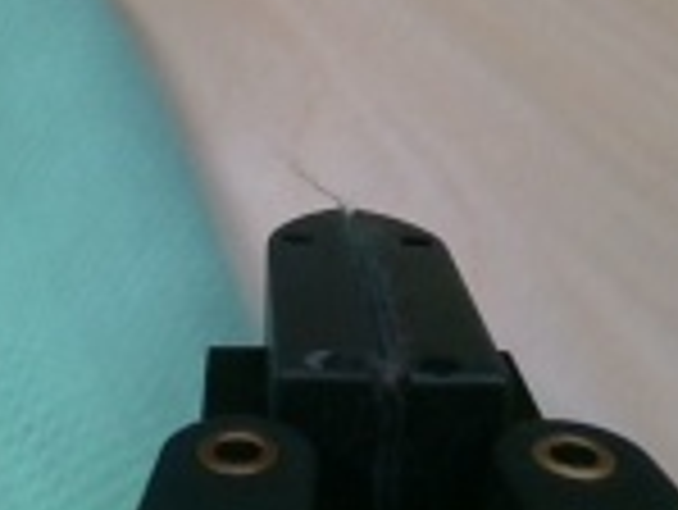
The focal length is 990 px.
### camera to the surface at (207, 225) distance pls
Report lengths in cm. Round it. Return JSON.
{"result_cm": 15}

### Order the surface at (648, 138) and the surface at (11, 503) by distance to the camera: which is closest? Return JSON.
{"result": "surface at (11, 503)"}

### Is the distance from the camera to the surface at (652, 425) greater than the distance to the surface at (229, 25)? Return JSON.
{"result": false}

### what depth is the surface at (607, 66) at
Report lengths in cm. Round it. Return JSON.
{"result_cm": 18}

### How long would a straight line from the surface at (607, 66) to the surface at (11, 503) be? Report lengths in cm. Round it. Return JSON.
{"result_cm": 13}

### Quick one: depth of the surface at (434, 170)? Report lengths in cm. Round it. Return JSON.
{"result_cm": 16}

